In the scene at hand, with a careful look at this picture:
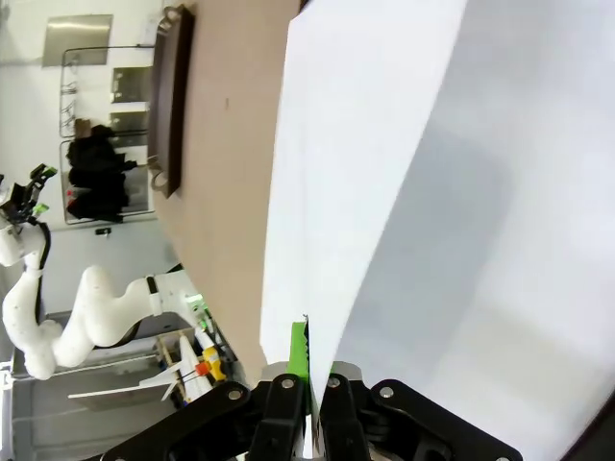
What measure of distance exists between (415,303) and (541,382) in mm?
92

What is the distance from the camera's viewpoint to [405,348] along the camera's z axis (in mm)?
216

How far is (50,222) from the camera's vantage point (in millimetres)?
3595

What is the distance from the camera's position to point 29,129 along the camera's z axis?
2.970 metres

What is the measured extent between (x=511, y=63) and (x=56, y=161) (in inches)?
181.14

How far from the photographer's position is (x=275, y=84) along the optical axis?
0.317 meters

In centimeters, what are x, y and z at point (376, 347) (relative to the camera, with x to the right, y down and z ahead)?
(4.8, 7.7, 24.0)

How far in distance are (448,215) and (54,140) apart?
4.525 m

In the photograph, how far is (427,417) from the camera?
0.268ft

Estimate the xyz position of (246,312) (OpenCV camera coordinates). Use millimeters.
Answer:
(-84, 95, 447)

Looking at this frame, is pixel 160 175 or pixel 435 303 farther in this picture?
pixel 160 175

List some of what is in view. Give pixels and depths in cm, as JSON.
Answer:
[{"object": "sheet", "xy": [432, 212], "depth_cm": 18.7}]

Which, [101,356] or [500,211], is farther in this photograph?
[101,356]

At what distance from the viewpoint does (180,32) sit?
1.685 feet

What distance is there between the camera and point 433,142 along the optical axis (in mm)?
179

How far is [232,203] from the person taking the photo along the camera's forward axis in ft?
1.436

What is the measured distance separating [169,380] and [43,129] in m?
3.820

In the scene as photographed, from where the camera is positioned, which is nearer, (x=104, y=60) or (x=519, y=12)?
(x=519, y=12)
